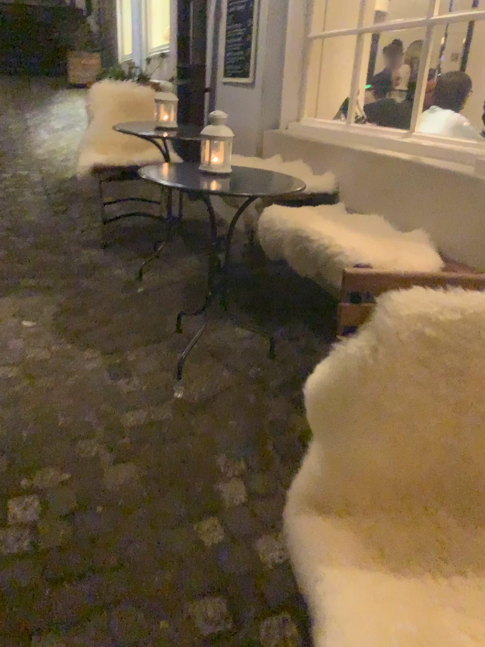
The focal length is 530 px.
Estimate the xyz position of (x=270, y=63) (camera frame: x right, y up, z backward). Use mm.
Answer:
(173, 1518, -3203)

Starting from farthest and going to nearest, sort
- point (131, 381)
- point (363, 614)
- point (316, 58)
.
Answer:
point (316, 58) > point (131, 381) > point (363, 614)

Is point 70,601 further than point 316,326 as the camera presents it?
No

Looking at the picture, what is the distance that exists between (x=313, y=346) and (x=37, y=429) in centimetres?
115

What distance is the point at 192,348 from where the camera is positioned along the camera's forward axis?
7.41 ft

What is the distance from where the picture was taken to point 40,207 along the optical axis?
12.4 feet

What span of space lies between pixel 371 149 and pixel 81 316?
152cm

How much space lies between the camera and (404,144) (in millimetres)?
2279

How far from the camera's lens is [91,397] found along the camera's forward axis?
196cm

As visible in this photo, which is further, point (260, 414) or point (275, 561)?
point (260, 414)

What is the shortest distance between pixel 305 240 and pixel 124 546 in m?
1.27

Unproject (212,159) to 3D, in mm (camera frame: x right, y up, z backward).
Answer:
(-104, 558, -1896)

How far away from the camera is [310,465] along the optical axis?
99 centimetres

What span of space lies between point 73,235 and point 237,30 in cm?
166

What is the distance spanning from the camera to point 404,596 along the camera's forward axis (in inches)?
32.6

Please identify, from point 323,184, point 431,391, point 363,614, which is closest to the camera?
point 363,614

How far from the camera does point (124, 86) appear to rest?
338 cm

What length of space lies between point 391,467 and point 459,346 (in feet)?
0.81

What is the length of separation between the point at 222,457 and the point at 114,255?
1.76 meters

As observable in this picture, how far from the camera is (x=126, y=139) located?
10.9 feet

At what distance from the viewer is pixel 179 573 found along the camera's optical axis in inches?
54.0

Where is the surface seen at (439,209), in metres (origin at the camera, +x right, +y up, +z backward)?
(0.72, 0.39, -1.94)

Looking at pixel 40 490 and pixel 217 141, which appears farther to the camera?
pixel 217 141
